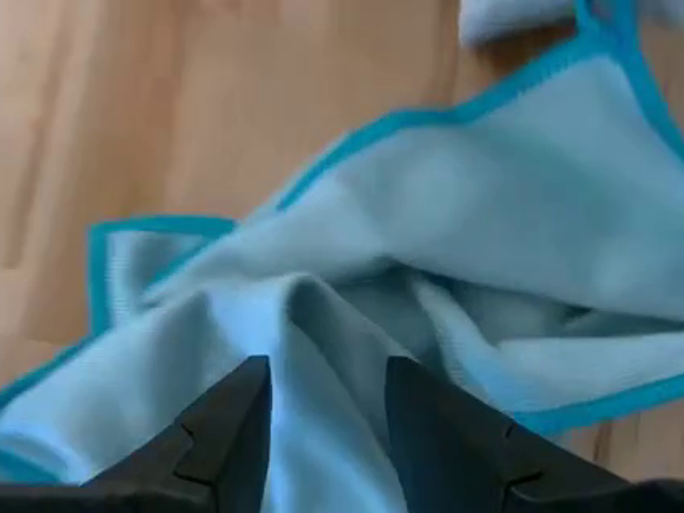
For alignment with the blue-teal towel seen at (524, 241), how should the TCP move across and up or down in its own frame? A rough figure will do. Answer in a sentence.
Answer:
Move 5 cm to the right and 2 cm up.
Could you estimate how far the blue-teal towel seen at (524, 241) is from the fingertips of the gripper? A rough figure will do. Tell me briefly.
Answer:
7 cm in a straight line.
